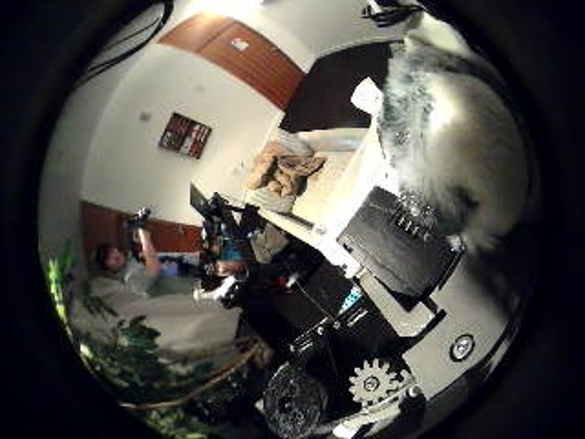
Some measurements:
the surface at (262, 114) → the surface at (209, 273) length: 8.9 feet
the surface at (315, 108) farther than the surface at (262, 319) by: 2.1 feet
distance between the surface at (315, 108) and the surface at (227, 150): 5.4 feet
greater camera distance (the surface at (278, 121), the surface at (209, 273)): The surface at (278, 121)
estimated depth of the surface at (227, 150): 6.8 feet
the surface at (262, 114) depth estimate: 7.2 feet
